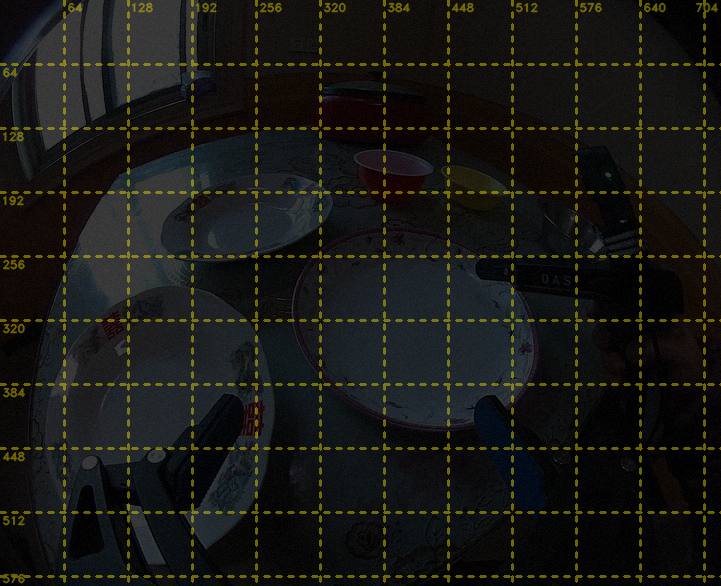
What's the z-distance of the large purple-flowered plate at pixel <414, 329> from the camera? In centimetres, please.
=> 22.8
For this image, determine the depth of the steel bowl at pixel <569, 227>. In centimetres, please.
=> 36.5
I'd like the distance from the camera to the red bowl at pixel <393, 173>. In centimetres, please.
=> 32.7
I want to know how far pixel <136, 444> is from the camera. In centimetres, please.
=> 13.3
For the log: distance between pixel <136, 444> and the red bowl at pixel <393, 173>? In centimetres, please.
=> 39.2
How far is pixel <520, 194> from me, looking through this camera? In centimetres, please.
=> 50.5
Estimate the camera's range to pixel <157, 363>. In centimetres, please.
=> 17.5
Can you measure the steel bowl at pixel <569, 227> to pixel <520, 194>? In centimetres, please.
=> 18.2
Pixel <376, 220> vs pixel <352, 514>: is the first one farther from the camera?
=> Yes
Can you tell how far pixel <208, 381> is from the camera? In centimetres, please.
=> 17.1
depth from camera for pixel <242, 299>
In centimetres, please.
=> 24.0
